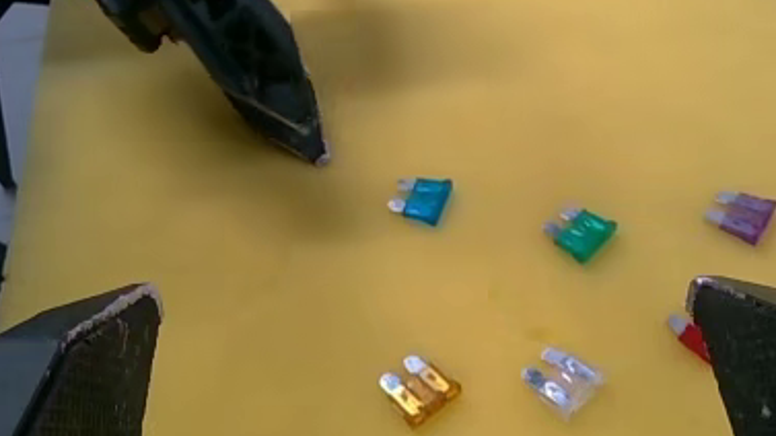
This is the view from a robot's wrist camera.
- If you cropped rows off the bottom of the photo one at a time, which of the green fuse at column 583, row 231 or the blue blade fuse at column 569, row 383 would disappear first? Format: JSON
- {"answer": "the blue blade fuse"}
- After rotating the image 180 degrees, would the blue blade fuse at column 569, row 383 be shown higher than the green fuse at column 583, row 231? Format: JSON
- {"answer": "yes"}
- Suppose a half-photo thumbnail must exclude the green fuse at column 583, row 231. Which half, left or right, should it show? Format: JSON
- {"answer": "left"}
